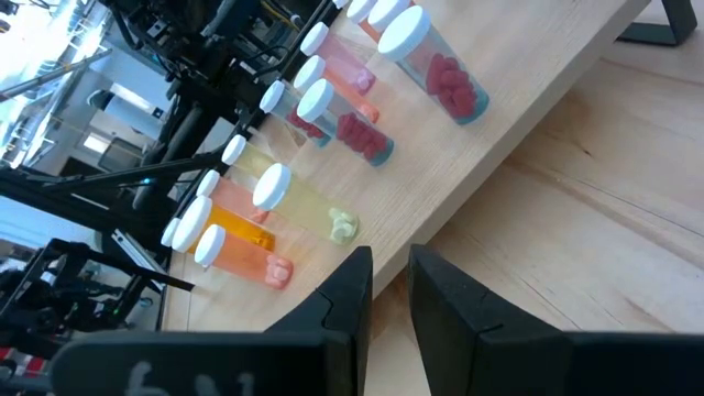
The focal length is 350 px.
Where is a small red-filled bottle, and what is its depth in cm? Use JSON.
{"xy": [226, 252], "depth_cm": 23.3}
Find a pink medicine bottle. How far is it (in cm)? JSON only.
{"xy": [314, 70], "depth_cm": 23.1}
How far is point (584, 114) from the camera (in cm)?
19.1
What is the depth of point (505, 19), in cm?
21.7
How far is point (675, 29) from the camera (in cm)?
17.3
